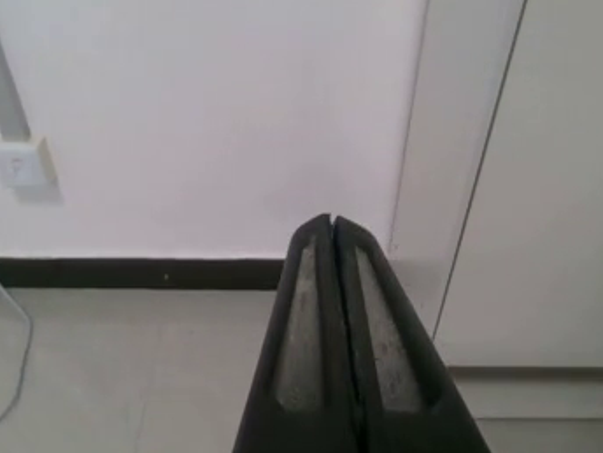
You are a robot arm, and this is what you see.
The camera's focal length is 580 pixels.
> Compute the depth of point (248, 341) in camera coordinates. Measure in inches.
30.9
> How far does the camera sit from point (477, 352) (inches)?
24.2
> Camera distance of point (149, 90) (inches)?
26.0
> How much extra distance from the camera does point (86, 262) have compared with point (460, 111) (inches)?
12.6
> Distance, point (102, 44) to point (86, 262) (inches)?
12.5
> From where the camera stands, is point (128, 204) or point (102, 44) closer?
point (102, 44)
